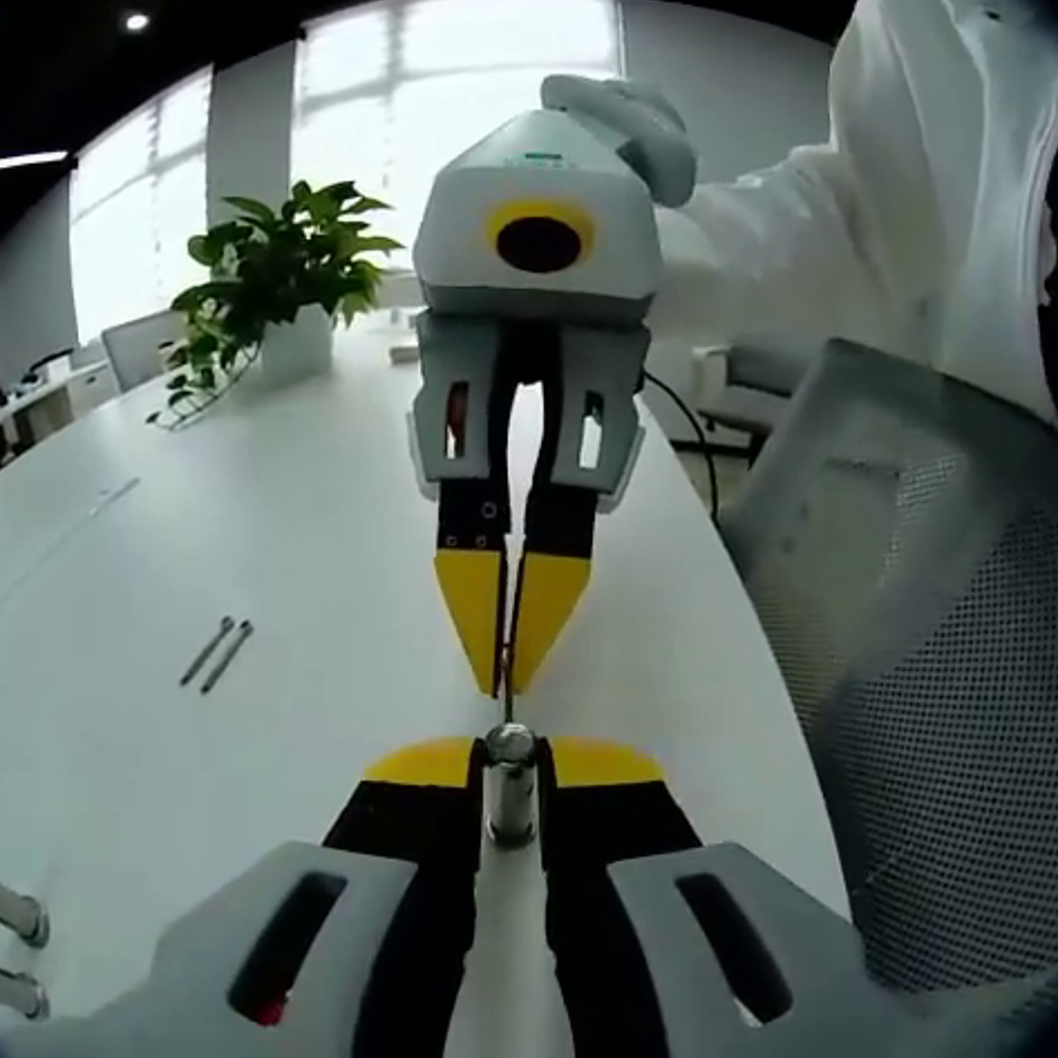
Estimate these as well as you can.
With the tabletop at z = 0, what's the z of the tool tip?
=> 58 millimetres
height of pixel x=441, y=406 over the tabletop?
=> 124 millimetres
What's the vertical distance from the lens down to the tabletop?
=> 169 millimetres
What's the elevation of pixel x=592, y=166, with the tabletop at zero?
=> 198 millimetres
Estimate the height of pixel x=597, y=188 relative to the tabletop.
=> 191 millimetres
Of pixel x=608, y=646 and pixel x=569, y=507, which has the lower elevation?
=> Pixel x=608, y=646
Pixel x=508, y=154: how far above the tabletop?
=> 201 millimetres
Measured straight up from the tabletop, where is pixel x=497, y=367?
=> 135 millimetres
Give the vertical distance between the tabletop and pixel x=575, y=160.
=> 199 millimetres
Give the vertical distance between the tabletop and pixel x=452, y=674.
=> 0 millimetres
